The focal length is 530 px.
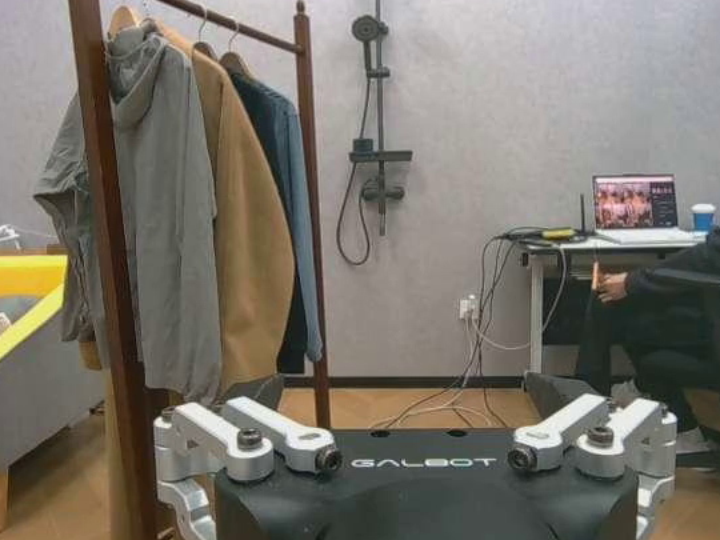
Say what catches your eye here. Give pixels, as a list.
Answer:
- black coat (282, 166)

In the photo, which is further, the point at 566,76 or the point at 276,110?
the point at 566,76

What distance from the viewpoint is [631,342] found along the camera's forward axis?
171.6 cm

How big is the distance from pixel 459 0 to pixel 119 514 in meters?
2.230

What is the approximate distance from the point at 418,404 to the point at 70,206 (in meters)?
1.680

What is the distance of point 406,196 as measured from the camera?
7.851 ft

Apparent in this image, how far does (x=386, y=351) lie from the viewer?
8.270ft

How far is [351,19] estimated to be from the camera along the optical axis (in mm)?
2291

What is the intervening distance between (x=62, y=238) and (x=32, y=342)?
0.757 metres

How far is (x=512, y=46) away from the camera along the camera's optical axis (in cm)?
223.9

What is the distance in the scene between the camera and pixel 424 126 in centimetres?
233.5

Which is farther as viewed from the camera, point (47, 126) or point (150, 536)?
point (47, 126)

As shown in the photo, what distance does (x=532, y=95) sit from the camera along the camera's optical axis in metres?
2.262

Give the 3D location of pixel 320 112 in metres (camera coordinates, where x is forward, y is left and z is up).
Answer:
(2.354, 0.174, 0.707)

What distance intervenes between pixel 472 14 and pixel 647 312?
144.4 cm

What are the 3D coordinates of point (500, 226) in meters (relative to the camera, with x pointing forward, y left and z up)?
(2.368, -0.643, 0.201)

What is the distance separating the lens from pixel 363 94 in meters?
2.340

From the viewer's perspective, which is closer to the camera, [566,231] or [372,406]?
[566,231]
